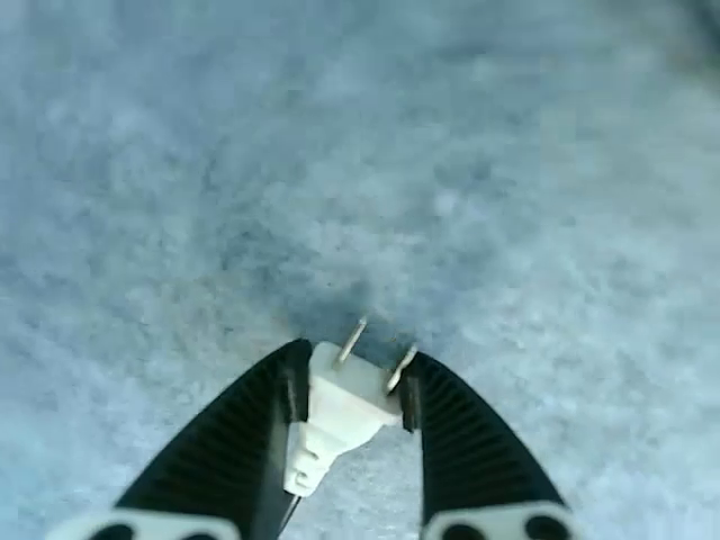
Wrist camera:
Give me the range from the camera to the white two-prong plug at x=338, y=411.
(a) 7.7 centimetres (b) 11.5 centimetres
b
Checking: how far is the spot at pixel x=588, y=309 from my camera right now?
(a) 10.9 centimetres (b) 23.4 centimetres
a
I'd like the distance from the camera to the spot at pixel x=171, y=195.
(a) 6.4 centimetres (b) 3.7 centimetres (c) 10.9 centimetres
c
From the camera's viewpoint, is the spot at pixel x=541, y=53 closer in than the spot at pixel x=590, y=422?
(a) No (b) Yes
b
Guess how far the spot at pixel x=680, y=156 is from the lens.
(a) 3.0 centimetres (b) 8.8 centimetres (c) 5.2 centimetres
b
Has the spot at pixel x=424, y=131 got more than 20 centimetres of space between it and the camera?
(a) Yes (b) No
b
